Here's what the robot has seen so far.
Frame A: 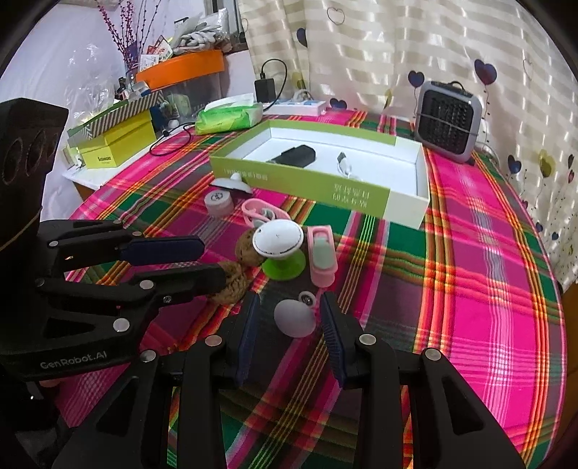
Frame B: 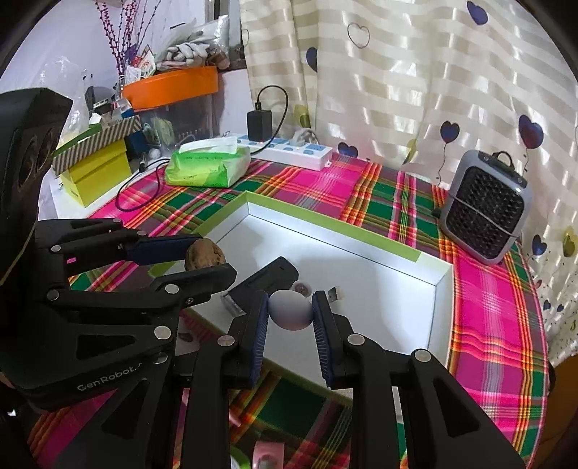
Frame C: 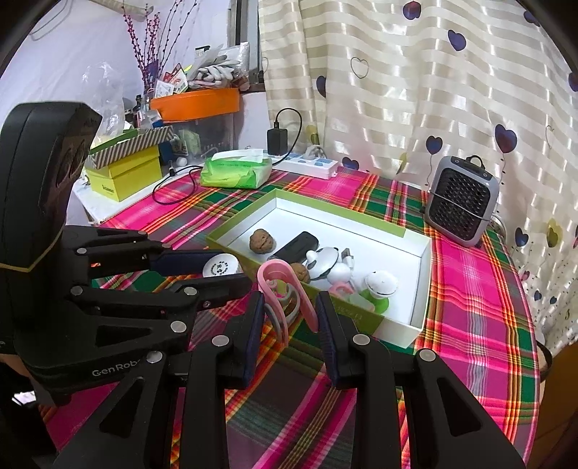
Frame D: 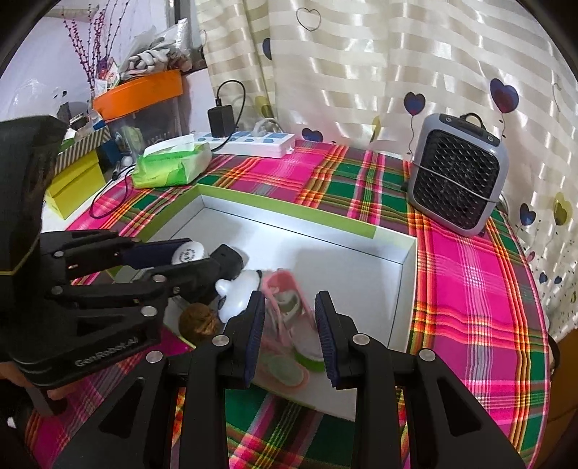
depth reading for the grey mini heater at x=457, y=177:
187 millimeters.
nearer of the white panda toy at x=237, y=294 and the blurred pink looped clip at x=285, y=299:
The blurred pink looped clip.
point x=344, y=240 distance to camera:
204 millimeters.
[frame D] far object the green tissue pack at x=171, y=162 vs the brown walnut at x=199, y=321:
The green tissue pack.
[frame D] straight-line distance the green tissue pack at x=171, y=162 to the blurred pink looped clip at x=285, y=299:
311 millimeters.
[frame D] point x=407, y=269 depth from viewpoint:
169 millimeters.
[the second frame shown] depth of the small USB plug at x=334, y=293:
174 millimeters.
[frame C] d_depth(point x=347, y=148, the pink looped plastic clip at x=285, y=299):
391 millimeters.
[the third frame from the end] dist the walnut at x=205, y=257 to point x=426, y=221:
301 millimeters.
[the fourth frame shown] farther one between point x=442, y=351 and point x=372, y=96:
Point x=372, y=96.
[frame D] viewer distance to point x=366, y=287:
175 millimeters.
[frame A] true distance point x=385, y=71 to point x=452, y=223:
433 millimeters.
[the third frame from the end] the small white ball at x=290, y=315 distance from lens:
109 millimeters.
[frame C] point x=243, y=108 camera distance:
596 millimeters.
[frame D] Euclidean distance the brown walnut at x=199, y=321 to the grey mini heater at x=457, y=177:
283 millimeters.
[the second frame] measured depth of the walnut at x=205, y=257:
132 millimeters.
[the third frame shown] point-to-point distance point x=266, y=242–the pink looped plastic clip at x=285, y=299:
149 millimeters.
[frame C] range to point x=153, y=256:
129 millimeters.
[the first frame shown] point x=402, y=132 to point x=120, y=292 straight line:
504 millimeters.
